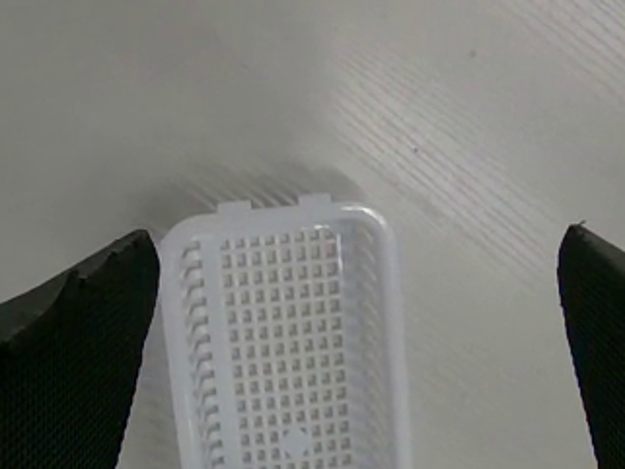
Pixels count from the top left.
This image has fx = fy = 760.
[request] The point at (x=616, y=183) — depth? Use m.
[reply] 0.390 meters
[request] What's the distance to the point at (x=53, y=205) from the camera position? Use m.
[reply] 0.369 meters
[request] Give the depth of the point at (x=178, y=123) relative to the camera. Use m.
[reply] 0.363 meters
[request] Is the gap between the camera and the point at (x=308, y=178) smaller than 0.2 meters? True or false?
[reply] False
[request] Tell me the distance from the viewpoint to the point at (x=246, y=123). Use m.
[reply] 0.366 meters
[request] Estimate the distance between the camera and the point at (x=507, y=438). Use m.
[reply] 0.426 meters
